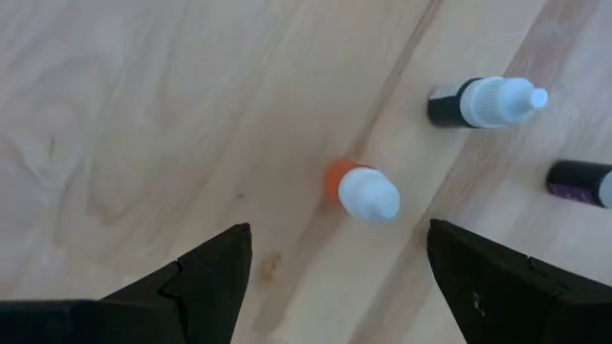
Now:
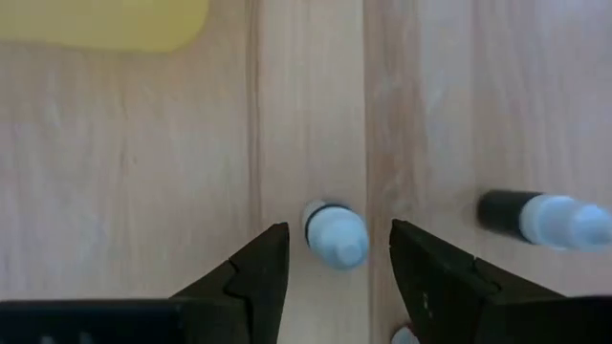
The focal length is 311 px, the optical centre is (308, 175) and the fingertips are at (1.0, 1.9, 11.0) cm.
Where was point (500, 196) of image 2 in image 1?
[571, 166]
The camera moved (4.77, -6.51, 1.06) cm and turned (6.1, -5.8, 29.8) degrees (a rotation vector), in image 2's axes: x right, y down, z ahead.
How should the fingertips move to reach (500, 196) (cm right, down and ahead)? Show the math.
In image 1: (571, 166)
Lens distortion: small
Corrected for the turn = (571, 166) rotated by (-6.1, 5.8, -29.8) degrees = (587, 51)
Disparity in y = 51 - 196 = -145 px
Pixels from centre = 51 - 175 = -124 px
Depth = (focal length × move down - pixels from centre × move ahead) / disparity = (311 × (-6.51) - (-124) × 1.06) / (-145) = (-2024.61 - (-131.44)) / (-145) = -1893.17 / (-145) = 13.1 cm
Right of the camera = (x - centre x) × depth / focal length = (500 - 308) × 13.1 / 311 = 8.1 cm
Down from the camera = (y - centre y) × depth / focal length = (196 - 175) × 13.1 / 311 = 0.9 cm
Offset = (right, down, depth) - fingertips = (8.1, 0.9, 13.1) - (1.0, 1.9, 11.0) = (7.1, -1.0, 2.1) cm
Is that point where the fingertips would close? no
